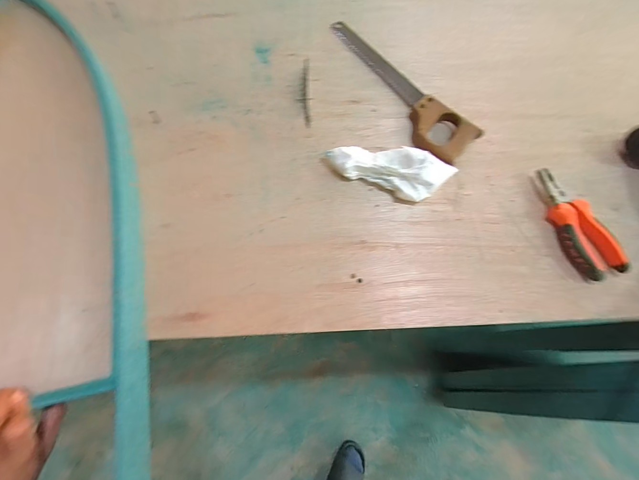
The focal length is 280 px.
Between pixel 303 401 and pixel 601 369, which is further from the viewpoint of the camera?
pixel 303 401

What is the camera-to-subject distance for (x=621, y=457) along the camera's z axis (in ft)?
3.210

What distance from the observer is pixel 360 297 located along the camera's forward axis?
15.53 inches

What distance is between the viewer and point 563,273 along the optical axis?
40.2 cm

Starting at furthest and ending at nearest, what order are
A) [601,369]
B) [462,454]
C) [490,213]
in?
[462,454] → [601,369] → [490,213]

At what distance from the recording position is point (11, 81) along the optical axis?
1.531 ft

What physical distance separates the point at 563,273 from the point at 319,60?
542mm

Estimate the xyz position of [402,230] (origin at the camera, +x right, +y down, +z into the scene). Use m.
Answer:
(0.128, -0.015, 0.428)

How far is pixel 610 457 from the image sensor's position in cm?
98.3

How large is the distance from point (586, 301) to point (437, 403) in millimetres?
856

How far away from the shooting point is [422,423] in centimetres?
103.1

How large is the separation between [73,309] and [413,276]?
46.3 centimetres

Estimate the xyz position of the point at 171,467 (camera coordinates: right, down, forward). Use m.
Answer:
(-0.517, 0.793, 0.973)

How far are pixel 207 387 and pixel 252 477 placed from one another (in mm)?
349

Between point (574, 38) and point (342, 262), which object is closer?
point (342, 262)

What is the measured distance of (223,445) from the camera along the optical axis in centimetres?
102.1

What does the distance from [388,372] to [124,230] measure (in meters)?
1.017

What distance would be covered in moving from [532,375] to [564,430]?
0.533 metres

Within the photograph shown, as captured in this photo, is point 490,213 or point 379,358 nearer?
point 490,213

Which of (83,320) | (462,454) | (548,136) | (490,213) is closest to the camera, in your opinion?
(83,320)

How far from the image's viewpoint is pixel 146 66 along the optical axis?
20.85 inches

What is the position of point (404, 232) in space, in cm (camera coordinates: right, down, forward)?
(13.0, -1.1, 42.7)

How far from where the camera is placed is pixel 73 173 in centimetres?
41.4
